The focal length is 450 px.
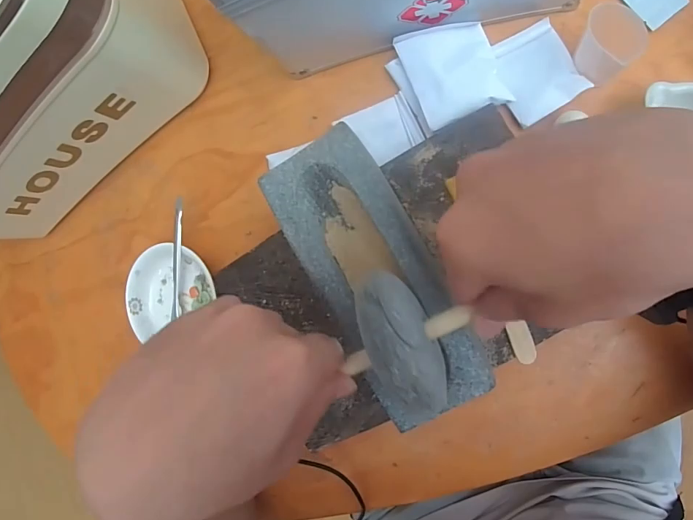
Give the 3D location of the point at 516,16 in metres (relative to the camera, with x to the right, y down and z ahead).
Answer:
(0.125, -0.186, 0.287)

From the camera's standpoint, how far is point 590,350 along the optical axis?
0.938ft

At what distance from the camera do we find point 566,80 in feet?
0.90

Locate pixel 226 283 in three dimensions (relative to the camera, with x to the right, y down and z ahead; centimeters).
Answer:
(-8.7, 1.7, 31.8)

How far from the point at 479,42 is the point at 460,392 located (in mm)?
241

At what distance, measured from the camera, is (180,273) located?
353mm

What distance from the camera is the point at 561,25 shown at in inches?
11.22

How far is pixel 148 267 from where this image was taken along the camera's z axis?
357 millimetres

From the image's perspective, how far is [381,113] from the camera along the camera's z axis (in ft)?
1.03

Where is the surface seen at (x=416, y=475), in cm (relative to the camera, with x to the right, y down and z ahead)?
(5.3, 17.0, 32.2)

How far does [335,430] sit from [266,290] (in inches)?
4.28

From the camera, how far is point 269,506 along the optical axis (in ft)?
1.15

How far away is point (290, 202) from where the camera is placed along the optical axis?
0.808 feet

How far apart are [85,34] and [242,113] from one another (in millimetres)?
156

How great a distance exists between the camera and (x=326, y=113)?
33.3cm
